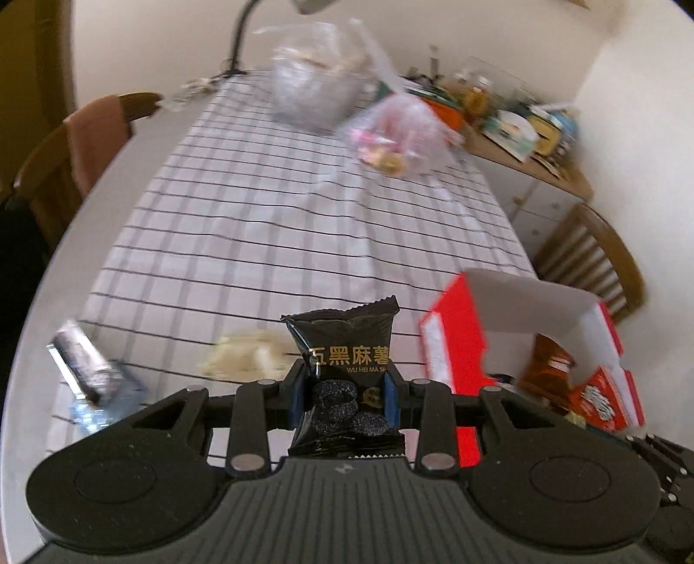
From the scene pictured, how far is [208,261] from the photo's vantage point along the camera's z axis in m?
0.37

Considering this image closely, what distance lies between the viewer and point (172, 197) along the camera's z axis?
425 mm

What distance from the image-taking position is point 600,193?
34.53 inches

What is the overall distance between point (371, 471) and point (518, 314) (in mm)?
406

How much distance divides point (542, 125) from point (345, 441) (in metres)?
1.19

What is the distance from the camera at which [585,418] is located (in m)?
0.32

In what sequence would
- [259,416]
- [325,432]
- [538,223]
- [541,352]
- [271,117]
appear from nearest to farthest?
[259,416] → [325,432] → [541,352] → [271,117] → [538,223]

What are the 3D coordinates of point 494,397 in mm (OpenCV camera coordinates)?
(45, 32, 85)

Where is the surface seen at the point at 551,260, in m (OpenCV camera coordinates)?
(0.809, -0.117, 1.082)

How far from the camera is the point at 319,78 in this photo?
0.54m

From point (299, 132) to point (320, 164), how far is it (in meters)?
0.13

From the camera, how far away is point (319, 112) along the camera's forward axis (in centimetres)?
59.6

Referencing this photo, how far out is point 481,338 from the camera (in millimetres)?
273

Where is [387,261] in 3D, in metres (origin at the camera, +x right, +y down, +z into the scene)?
(0.061, -0.040, 0.454)

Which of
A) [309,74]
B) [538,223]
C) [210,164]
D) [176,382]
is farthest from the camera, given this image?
[538,223]

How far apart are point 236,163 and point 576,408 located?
651 millimetres

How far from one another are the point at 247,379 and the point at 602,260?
1151 millimetres

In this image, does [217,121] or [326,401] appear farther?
[217,121]

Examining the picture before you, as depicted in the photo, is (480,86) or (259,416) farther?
(480,86)

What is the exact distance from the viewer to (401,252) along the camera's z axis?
474mm

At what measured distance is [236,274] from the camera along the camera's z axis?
37.4 centimetres

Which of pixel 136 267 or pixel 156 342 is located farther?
pixel 136 267

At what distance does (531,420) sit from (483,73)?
1.14 metres
